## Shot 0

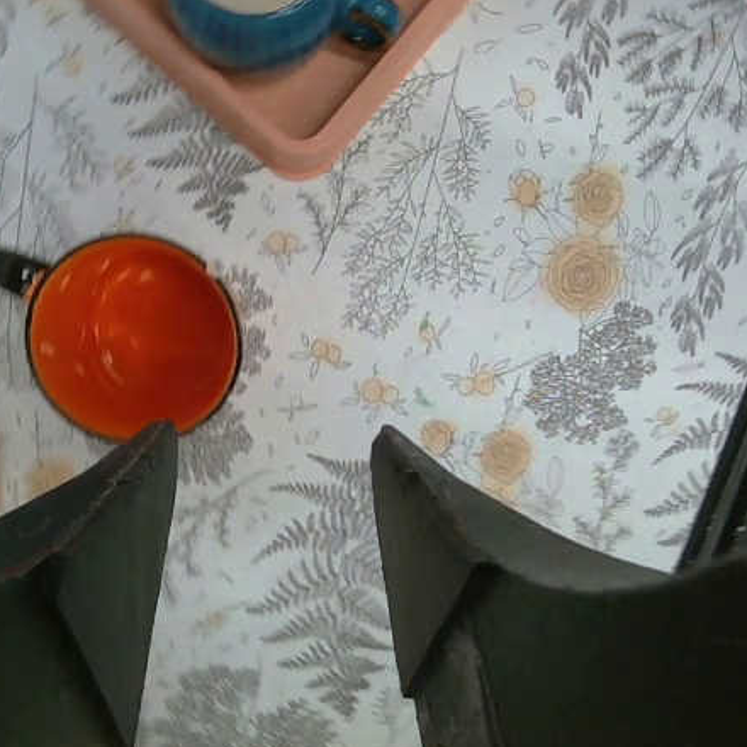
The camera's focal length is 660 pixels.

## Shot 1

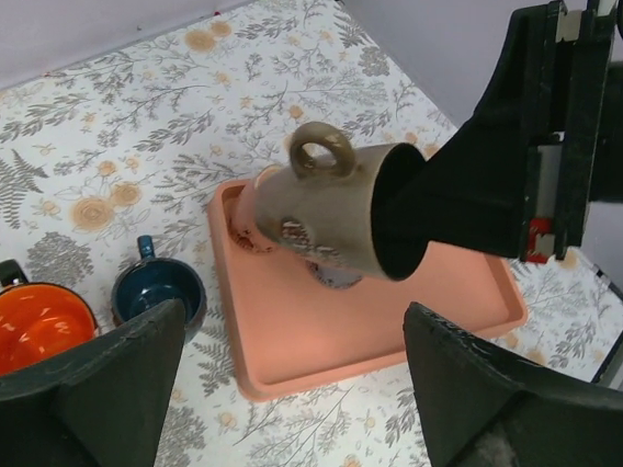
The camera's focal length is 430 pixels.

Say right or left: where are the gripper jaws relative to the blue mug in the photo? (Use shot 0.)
Right
